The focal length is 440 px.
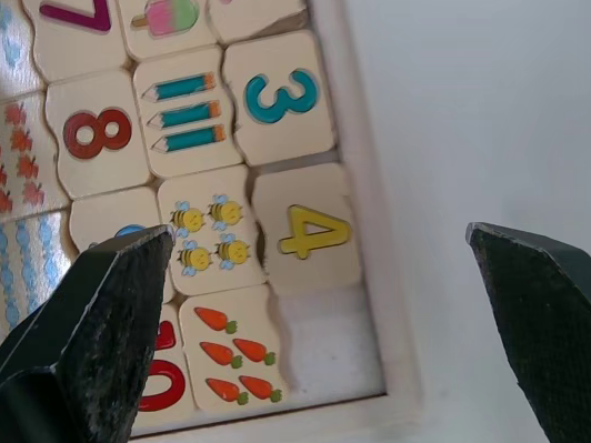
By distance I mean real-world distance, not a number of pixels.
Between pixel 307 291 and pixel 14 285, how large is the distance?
0.296 ft

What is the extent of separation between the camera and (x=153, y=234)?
9.2cm

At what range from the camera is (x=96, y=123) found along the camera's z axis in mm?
127

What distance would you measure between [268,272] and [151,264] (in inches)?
1.79

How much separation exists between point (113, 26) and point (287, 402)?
0.124m

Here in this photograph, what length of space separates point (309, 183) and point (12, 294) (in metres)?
0.098

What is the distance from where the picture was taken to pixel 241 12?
0.409ft

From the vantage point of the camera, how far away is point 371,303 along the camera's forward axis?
130 mm

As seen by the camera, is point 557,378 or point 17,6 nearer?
point 557,378

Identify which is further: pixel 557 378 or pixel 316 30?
pixel 316 30

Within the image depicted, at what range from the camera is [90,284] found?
66 millimetres

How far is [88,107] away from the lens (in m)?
0.127

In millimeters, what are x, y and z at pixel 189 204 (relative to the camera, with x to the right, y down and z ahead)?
(-31, -5, 128)

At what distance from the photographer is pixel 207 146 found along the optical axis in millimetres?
127

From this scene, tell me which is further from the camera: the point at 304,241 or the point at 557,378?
the point at 304,241

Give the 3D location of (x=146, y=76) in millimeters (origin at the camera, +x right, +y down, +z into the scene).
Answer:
(-44, -43, 126)

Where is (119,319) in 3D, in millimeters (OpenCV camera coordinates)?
(-29, 16, 72)

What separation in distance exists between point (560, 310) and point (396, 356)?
0.215 ft

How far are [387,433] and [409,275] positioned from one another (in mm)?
48

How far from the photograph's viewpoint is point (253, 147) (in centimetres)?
12.6

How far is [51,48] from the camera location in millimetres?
127
